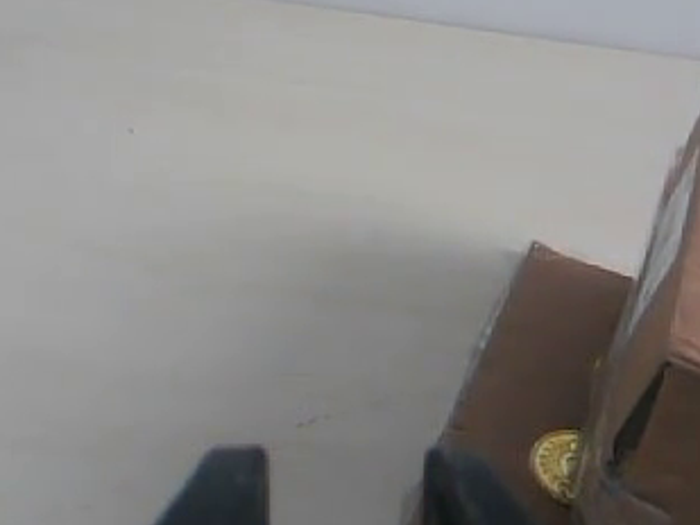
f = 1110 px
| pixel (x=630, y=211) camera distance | 20.6 inches |
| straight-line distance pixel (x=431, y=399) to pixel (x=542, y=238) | 4.9 inches |
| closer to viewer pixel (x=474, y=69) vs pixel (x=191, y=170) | pixel (x=191, y=170) |
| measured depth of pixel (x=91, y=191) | 19.1 inches |
